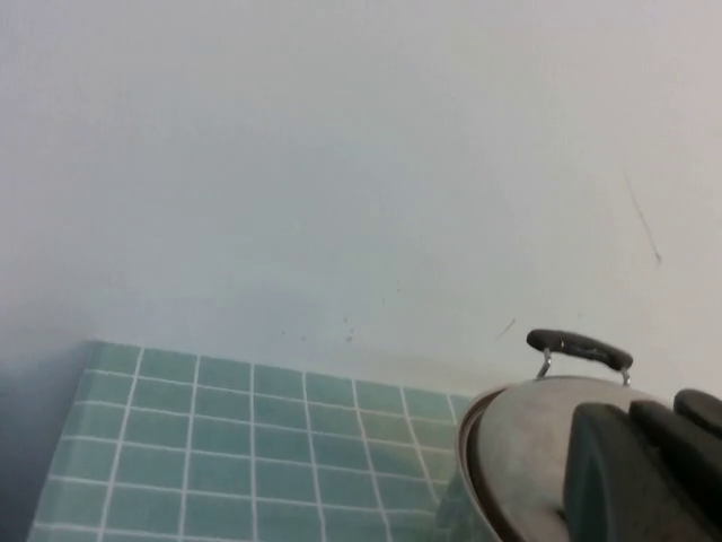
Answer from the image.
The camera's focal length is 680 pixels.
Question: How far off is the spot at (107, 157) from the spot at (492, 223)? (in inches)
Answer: 12.8 inches.

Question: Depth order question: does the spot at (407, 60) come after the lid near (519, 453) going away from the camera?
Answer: Yep.

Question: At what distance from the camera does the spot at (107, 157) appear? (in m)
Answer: 0.536 meters.

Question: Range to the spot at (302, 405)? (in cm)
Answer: 61.6 centimeters.

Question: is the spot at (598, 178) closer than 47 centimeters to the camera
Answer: Nope.

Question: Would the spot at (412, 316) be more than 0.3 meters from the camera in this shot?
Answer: Yep.

